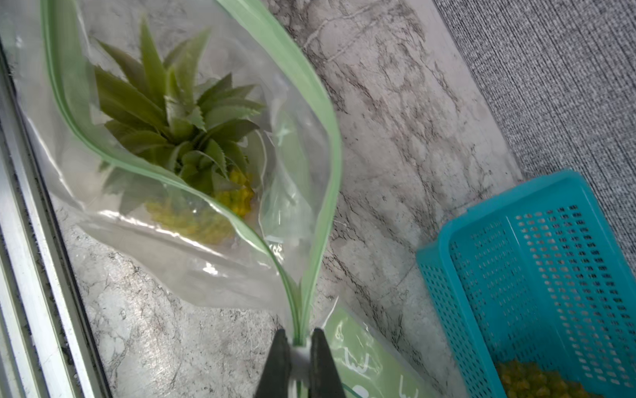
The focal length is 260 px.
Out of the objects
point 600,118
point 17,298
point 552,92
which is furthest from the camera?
point 552,92

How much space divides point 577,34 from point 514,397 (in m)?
0.487

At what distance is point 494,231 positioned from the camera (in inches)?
18.04

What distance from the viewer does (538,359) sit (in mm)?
435

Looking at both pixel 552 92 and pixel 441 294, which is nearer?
pixel 441 294

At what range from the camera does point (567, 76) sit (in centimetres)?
43.7

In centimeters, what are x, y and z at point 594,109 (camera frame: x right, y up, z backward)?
(42.2, 12.7, -42.5)

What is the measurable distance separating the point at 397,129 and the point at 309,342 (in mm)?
427

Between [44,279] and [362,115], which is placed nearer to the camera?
[44,279]

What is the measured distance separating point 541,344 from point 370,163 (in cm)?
38.8

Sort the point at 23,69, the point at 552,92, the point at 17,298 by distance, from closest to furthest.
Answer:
1. the point at 17,298
2. the point at 23,69
3. the point at 552,92

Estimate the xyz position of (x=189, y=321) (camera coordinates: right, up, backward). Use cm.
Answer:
(-16.4, -14.5, -31.5)

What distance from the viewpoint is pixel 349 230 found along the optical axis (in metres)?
0.398

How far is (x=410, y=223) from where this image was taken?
1.407 feet

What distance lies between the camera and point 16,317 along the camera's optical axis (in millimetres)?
267

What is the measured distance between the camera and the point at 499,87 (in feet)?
1.717

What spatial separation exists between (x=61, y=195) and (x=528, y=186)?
0.603m

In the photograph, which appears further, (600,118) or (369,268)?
(600,118)

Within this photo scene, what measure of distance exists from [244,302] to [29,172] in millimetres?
309

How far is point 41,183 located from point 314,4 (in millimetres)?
487

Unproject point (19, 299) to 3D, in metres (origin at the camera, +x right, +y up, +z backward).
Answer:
(-0.350, -0.110, -0.276)

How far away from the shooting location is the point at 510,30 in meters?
0.480

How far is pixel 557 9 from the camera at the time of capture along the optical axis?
1.383 feet
